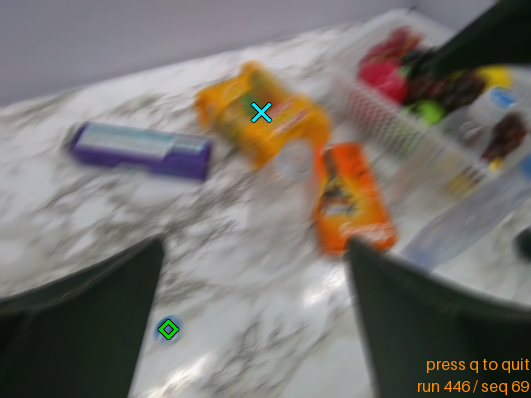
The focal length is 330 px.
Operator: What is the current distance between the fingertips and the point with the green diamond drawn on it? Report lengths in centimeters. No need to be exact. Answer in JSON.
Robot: {"answer_cm": 26}
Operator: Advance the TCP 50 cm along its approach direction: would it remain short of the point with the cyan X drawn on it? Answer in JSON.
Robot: {"answer": false}
